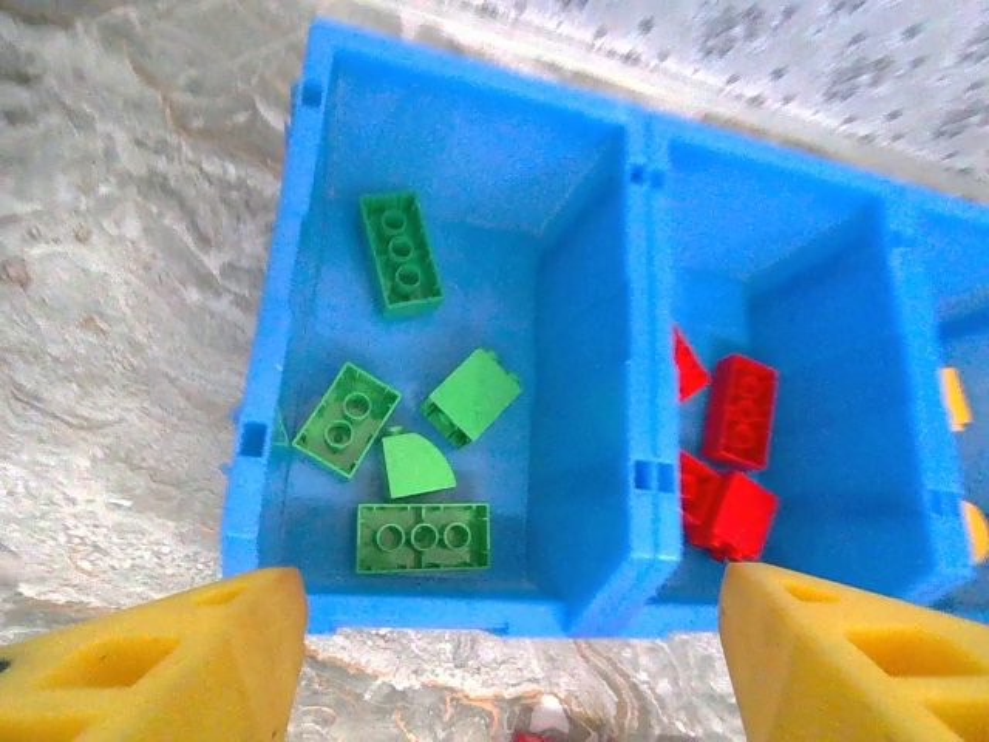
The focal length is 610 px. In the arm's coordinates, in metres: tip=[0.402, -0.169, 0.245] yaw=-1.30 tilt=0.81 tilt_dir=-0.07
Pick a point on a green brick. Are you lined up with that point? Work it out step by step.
Green brick: at (399, 537)
Where the gripper would land if lowered vertically: (367, 577)
Offset right in the picture ~ 0.015 m
Offset up in the picture ~ 0.019 m
Picture right, in the arm's axes = (cos(yaw), sin(yaw)) = (cos(-1.30), sin(-1.30)) = (0.267, -0.964)
Picture up, in the arm's axes = (-sin(yaw), cos(yaw)) = (0.964, 0.267)
Move = offset right * picture right + offset up * picture up = 0.015 * (0.267, -0.964) + 0.019 * (0.964, 0.267) = (0.022, -0.009) m
Target = tip + move = (0.402, -0.169) + (0.022, -0.009) = (0.424, -0.178) m
Length of the move = sqrt(0.022**2 + (-0.009)**2) = 0.024 m
Lined up (within 0.02 m)? 0.024 >= 0.02, so no
